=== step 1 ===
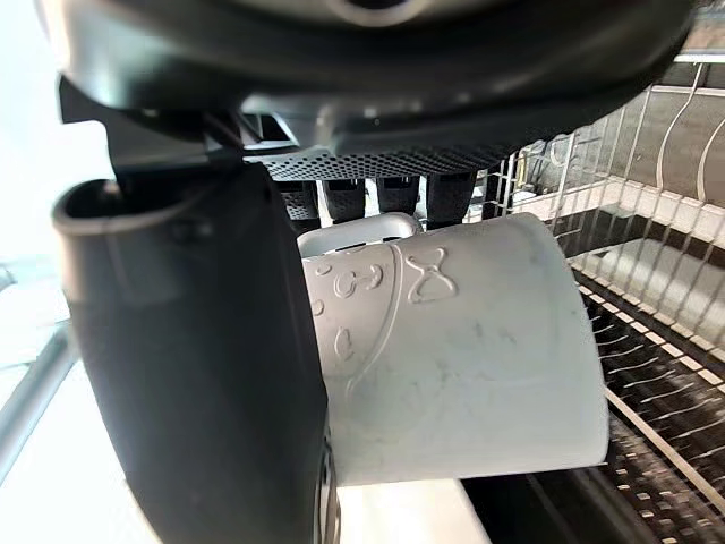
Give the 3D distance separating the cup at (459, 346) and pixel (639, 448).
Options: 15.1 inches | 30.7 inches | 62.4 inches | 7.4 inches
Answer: 15.1 inches
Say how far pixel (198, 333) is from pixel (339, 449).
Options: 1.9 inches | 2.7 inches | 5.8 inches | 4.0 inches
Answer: 1.9 inches
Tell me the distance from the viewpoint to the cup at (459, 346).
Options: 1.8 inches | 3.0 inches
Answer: 3.0 inches
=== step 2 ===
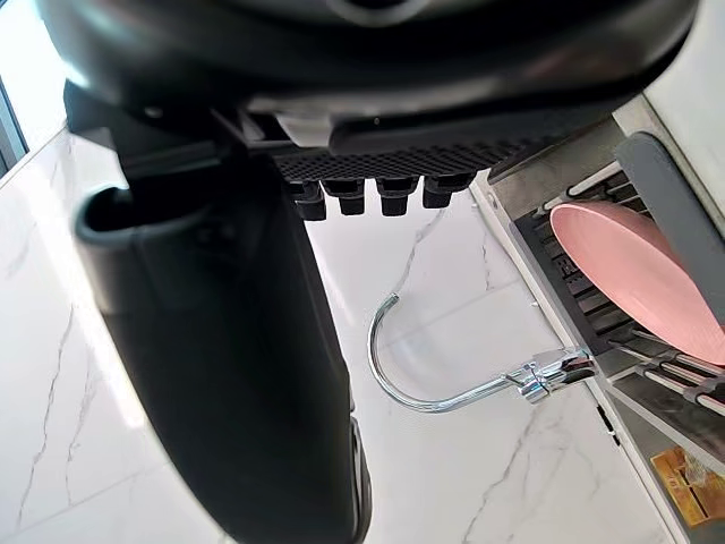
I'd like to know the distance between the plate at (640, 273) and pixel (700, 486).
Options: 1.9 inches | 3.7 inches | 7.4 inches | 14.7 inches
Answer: 14.7 inches
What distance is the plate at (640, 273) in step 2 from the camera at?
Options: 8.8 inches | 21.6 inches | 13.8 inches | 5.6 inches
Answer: 13.8 inches
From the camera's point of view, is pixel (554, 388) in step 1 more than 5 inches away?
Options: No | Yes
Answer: No
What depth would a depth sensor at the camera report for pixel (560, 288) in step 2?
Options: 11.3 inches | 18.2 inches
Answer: 18.2 inches
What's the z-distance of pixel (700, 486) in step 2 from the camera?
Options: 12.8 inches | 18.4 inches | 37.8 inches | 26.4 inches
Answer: 18.4 inches
